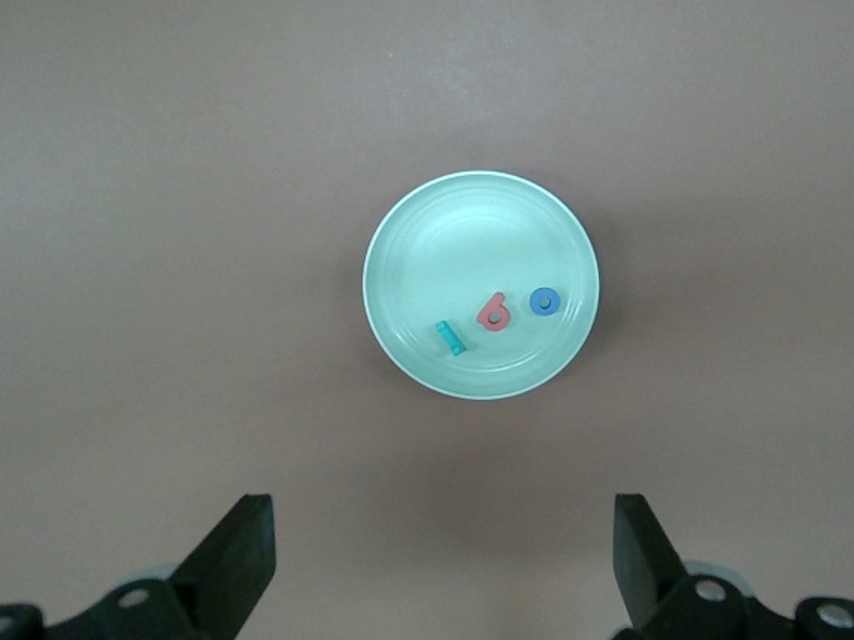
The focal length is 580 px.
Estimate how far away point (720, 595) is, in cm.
10.1
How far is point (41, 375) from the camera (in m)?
0.54
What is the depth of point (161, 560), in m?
0.59
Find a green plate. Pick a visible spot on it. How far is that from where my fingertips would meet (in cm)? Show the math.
Where the fingertips would meet: pixel (446, 507), depth ≈ 16.4 cm
Green plate: pixel (475, 236), depth ≈ 49.7 cm
Forward = object depth - fingertip depth = 49.7 - 16.4 = 33.3 cm
Right of the fingertips ≈ 0.5 cm
Down from the fingertips ≈ -10.7 cm
Straight-line distance = √(forward² + right² + down²) = √(33.3² + 0.5² + (-10.7)²) = 35.0 cm
